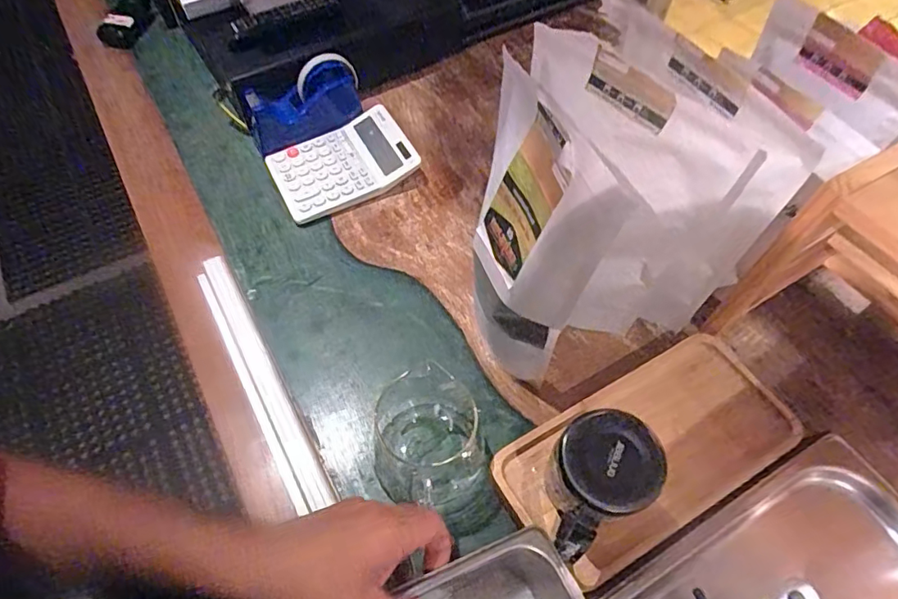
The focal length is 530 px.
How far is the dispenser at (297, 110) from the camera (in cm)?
72.6
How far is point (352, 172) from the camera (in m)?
0.697
